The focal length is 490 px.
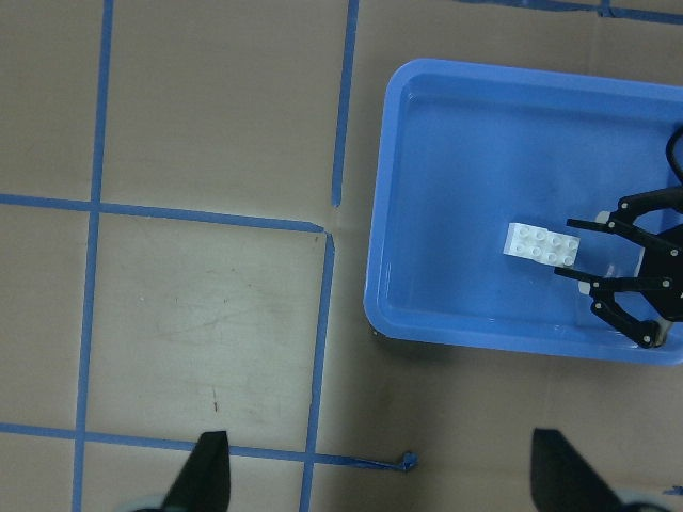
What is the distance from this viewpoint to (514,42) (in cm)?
48.8

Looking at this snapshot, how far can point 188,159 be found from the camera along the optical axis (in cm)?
49.8

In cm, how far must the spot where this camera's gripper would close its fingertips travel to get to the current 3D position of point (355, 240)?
35.0

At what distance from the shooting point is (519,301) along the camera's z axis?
1.654 feet

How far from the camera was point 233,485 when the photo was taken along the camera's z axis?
0.52 m

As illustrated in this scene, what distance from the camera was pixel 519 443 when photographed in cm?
51.6

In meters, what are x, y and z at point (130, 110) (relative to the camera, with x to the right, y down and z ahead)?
(-0.216, -0.145, 0.494)

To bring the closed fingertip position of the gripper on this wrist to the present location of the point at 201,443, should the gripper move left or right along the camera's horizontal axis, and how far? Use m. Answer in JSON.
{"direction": "left", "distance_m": 0.052}

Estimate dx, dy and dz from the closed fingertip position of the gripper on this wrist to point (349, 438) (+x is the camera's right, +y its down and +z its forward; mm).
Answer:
(-8, 134, 356)

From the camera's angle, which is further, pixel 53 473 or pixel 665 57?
pixel 53 473

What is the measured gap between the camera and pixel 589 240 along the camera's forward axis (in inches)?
19.69

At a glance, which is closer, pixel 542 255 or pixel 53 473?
pixel 542 255

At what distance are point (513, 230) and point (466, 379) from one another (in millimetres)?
160

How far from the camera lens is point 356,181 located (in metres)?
0.50

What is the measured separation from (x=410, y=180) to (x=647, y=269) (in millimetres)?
222

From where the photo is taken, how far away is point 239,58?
490mm

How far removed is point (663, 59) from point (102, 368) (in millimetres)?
650

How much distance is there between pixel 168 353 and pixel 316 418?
0.17 m

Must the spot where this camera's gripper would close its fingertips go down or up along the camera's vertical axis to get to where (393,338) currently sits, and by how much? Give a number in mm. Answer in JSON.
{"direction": "down", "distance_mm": 28}

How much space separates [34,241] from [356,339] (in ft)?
1.13

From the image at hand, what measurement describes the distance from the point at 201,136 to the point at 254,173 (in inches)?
2.55

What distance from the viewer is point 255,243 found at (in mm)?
503

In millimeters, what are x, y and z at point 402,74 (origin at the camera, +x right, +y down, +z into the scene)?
(53, -169, 459)

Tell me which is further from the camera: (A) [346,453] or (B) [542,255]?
(A) [346,453]

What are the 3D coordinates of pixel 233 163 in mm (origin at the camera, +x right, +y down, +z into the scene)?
(-114, -92, 498)
